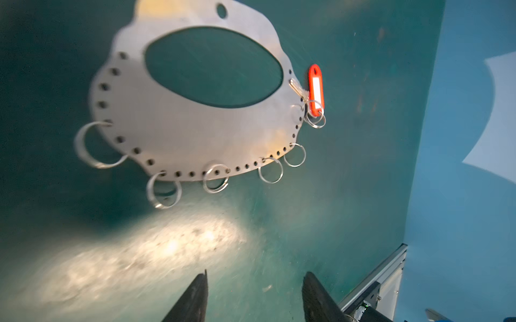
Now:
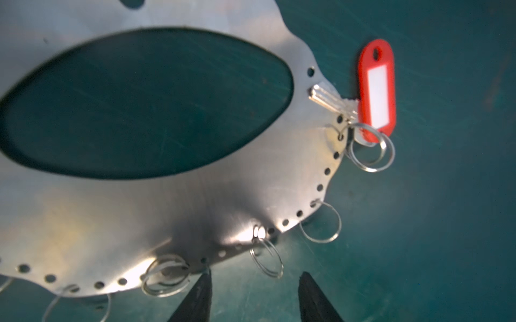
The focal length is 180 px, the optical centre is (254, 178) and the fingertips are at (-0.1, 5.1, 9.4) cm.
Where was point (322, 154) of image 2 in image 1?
[294, 117]
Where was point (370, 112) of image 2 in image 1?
[314, 98]
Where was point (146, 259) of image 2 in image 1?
[206, 161]
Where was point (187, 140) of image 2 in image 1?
[234, 91]
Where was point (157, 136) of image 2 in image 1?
[220, 84]
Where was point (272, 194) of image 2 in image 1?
[272, 134]
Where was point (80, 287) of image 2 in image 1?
[166, 173]
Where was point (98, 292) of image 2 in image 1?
[177, 179]
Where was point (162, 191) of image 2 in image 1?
[219, 117]
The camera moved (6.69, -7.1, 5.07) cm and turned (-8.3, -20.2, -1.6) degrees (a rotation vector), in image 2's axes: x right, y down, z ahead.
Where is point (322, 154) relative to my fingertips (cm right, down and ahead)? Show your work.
Match in image 1: (294, 117)
Lens distortion: small, but non-square pixels can throw off triangulation
Estimated depth ≈ 10.2 cm
Right of the camera ≈ 3.9 cm
Down from the camera ≈ -1.2 cm
Offset = (right, down, depth) - fingertips = (3.9, -1.2, 10.2) - (-0.1, 5.1, 9.4) = (4.0, -6.3, 0.8) cm
If I closed now, would that point be between the fingertips? no
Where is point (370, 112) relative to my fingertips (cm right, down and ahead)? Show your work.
Match in image 1: (314, 98)
Lens distortion: small, but non-square pixels can throw off triangulation
Estimated depth ≈ 9.8 cm
Right of the camera ≈ 6.4 cm
Down from the camera ≈ -3.3 cm
Offset = (right, down, depth) - fingertips = (6.4, -3.3, 9.8) - (-0.1, 5.1, 9.4) = (6.5, -8.4, 0.4) cm
If I closed now, would that point be between the fingertips? no
